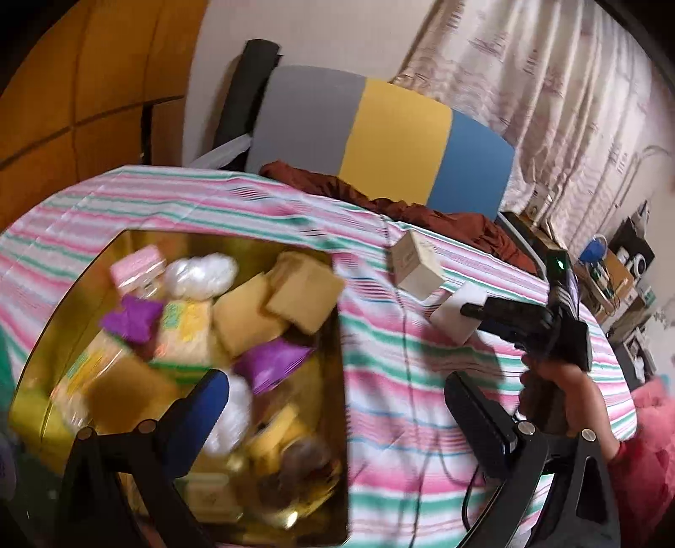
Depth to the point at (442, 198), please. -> 973 mm
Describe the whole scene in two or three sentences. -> A table covered with a pink, green and white striped cloth has a gold-coloured tray on it, filled with wrapped packets, purple pieces and tan squares. To the right, a person's hand holds a black device beside a pale block, with a small beige box nearby. A chair with a grey, yellow and blue back stands behind the table, and shelves with cluttered items are on the far right.
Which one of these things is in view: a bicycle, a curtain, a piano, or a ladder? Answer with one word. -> Curtain
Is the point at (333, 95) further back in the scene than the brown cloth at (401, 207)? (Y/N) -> Y
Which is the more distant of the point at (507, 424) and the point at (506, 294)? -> the point at (506, 294)
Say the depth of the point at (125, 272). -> 220 mm
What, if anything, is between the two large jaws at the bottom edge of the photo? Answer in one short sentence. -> The jaws are open and aren't holding anything.
